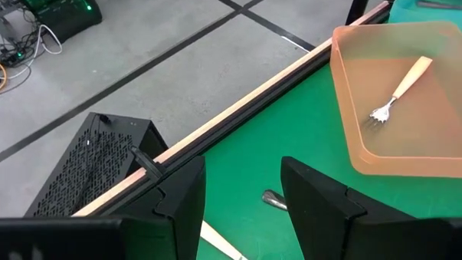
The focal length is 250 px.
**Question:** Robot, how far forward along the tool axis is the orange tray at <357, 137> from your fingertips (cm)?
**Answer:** 19.9 centimetres in the pointing direction.

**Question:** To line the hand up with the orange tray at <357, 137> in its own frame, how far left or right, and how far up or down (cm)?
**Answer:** You'd move 16.6 centimetres right and 7.0 centimetres down.

